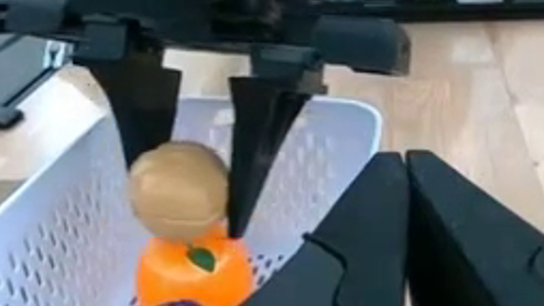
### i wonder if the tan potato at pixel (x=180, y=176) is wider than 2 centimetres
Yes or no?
yes

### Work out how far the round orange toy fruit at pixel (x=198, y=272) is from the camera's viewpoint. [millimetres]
The camera is 298 millimetres from the round orange toy fruit at pixel (x=198, y=272).

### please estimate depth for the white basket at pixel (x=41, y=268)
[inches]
It's roughly 11.8 inches from the lens.

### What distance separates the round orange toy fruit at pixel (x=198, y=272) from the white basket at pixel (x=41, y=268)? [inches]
Just about 2.7 inches.

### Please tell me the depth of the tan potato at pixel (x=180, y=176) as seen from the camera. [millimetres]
It's about 288 millimetres away.

